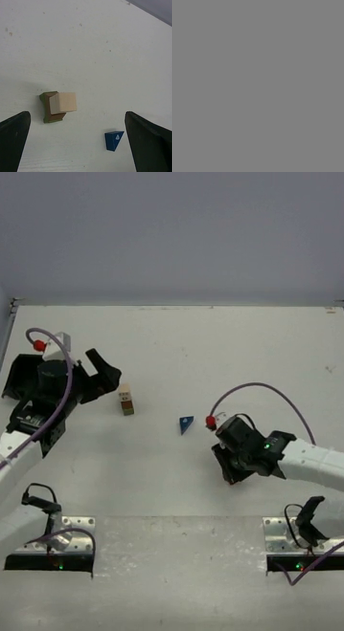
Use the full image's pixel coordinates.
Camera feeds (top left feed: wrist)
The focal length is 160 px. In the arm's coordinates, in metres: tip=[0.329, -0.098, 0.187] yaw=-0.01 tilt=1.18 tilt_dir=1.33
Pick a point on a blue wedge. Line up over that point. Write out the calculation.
Blue wedge: at (114, 140)
Where the gripper would land: (31, 131)
Gap right in the picture ~ 0.186 m
Gap up in the picture ~ -0.016 m
Picture right, in the arm's axes = (cos(yaw), sin(yaw)) = (cos(-0.01), sin(-0.01)) = (1.000, -0.010)
Picture up, in the arm's axes = (-sin(yaw), cos(yaw)) = (0.010, 1.000)
Move = gap right * picture right + gap up * picture up = 0.186 * (1.000, -0.010) + (-0.016) * (0.010, 1.000) = (0.186, -0.018) m
Goal = tip + move = (0.329, -0.098) + (0.186, -0.018) = (0.515, -0.116) m
Distance to move = sqrt(0.186**2 + (-0.018)**2) = 0.187 m
Lined up before the move (within 0.02 m)? 0.187 >= 0.02, so no
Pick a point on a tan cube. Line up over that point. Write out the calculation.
Tan cube: at (62, 103)
Where the gripper would land: (31, 131)
Gap right in the picture ~ 0.023 m
Gap up in the picture ~ 0.039 m
Picture right, in the arm's axes = (cos(yaw), sin(yaw)) = (cos(-0.01), sin(-0.01)) = (1.000, -0.010)
Picture up, in the arm's axes = (-sin(yaw), cos(yaw)) = (0.010, 1.000)
Move = gap right * picture right + gap up * picture up = 0.023 * (1.000, -0.010) + 0.039 * (0.010, 1.000) = (0.023, 0.039) m
Goal = tip + move = (0.329, -0.098) + (0.023, 0.039) = (0.352, -0.059) m
Distance to move = sqrt(0.023**2 + 0.039**2) = 0.045 m
Lined up before the move (within 0.02 m)? 0.045 >= 0.02, so no
